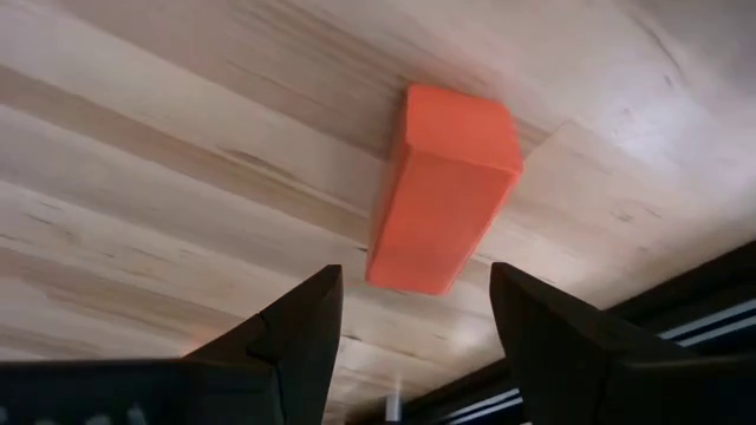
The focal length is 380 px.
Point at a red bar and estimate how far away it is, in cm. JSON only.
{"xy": [443, 189], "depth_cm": 9.6}
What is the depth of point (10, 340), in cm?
27.9
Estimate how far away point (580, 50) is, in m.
0.10
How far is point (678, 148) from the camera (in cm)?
11.7
